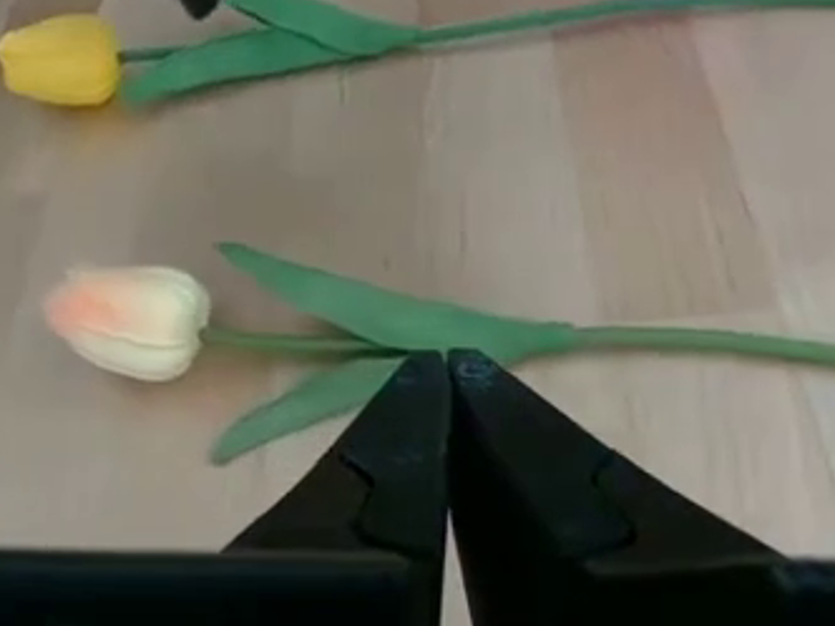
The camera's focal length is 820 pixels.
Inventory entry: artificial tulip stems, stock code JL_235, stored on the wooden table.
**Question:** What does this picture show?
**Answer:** It shows a black gripper over a light wooden surface where a yellow tulip and a pale peach tulip are lying.

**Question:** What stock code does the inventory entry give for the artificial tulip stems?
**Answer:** The stock code is JL_235.

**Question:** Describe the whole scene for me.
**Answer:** Two tulips that look artificial, one yellow and one white with a peach tip, lie on a pale wooden surface with their green stems running to the right. The black jaws of a gripper reach in from the bottom, with their tips close to the leaves of the lower flower.

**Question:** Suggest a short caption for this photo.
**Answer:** Black gripper above tulips on wood

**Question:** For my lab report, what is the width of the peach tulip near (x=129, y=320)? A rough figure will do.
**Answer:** 3 cm

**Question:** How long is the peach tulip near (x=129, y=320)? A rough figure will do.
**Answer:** 5 cm

